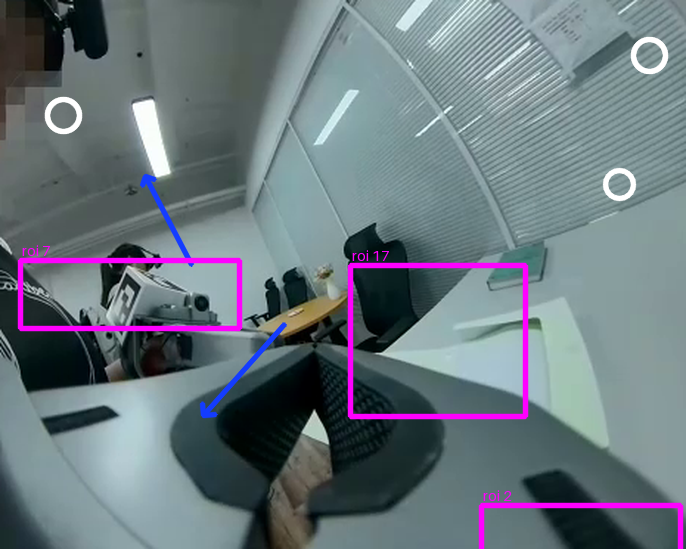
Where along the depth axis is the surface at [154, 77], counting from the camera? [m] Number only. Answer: 1.37
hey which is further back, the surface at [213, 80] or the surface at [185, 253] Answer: surface at [185, 253]
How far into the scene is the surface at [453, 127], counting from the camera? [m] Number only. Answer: 0.84
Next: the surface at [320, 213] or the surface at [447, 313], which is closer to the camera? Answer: surface at [447, 313]
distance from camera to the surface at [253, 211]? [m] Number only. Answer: 3.67
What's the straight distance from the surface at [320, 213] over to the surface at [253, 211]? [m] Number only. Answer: 2.26
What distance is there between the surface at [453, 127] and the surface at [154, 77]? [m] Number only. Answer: 3.11
